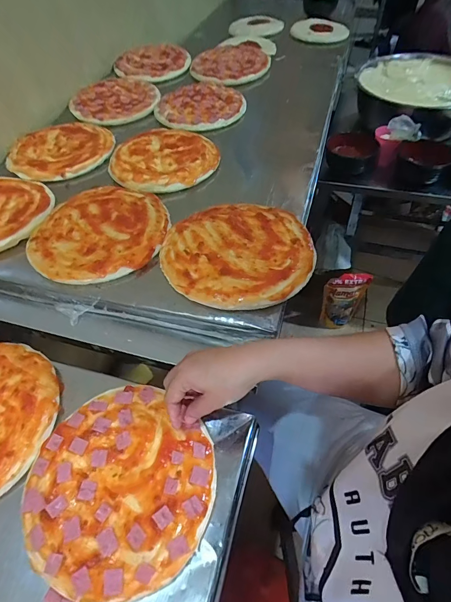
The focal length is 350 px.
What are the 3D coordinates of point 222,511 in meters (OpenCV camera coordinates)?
(-0.003, 0.218, 0.362)

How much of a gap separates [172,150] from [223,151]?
0.517 m

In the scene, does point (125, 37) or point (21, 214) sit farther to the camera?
point (125, 37)

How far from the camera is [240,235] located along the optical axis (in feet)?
1.616

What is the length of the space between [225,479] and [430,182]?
92.4 centimetres

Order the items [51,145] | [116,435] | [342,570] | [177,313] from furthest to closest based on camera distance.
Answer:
1. [51,145]
2. [177,313]
3. [116,435]
4. [342,570]

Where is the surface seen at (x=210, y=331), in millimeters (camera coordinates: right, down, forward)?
(-19, 38, 442)

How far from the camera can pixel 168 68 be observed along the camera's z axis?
2.930 ft

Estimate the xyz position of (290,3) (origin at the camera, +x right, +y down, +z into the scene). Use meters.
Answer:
(0.281, -1.278, 1.503)

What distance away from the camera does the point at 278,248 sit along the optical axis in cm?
47.8

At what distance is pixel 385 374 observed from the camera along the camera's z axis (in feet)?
1.149

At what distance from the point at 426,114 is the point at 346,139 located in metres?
0.209

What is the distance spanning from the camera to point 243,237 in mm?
492

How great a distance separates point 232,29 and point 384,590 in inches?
59.88

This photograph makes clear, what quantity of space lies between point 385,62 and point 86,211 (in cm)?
123.0

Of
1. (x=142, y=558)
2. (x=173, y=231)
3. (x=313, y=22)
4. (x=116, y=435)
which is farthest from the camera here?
(x=313, y=22)

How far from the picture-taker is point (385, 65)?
1.200 metres

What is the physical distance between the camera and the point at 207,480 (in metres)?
0.359

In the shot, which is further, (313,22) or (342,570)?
(313,22)

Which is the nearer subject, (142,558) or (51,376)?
(142,558)

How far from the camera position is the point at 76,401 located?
45.1 cm

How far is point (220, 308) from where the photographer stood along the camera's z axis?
16.68 inches

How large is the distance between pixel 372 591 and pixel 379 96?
3.788ft
